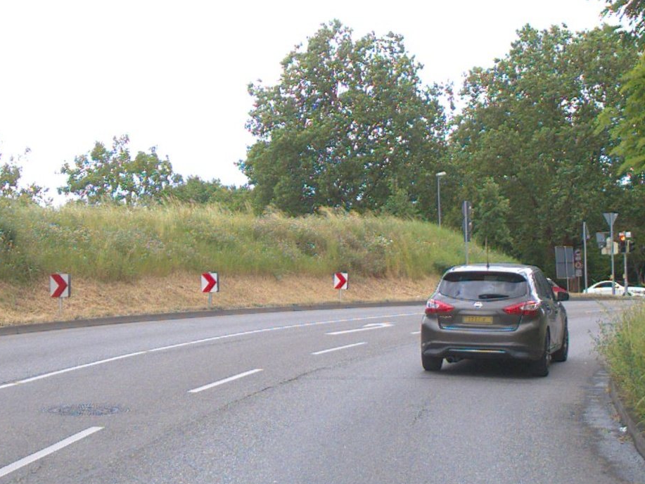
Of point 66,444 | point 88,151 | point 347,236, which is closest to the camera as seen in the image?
point 66,444

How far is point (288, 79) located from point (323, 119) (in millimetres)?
3627

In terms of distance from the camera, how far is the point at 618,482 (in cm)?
809

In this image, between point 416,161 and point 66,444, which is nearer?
point 66,444

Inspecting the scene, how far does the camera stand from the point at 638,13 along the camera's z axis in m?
9.18

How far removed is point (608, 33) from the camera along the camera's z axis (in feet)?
30.4

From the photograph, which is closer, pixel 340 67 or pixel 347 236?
pixel 347 236

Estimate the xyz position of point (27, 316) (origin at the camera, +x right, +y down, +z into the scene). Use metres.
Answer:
(-6.66, 1.62, 25.38)

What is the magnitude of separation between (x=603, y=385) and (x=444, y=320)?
7.39ft

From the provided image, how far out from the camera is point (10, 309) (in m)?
25.6

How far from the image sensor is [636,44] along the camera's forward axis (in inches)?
365

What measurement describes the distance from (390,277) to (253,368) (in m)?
28.8

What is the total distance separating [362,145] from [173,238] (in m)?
37.2

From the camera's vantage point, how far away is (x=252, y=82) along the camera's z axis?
73.8 metres

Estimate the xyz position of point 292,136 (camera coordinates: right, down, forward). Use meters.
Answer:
(-1.84, -6.00, 68.24)

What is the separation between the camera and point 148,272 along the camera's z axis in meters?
33.1

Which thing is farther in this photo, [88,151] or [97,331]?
[88,151]

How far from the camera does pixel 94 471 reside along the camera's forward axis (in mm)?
8079

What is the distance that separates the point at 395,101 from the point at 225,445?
214ft

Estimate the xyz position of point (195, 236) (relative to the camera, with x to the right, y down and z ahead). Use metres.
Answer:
(-4.23, -0.17, 37.47)

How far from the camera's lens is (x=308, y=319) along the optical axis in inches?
1129

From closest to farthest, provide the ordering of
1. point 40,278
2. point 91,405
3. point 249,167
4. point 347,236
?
point 91,405 < point 40,278 < point 347,236 < point 249,167

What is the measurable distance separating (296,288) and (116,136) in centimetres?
2634
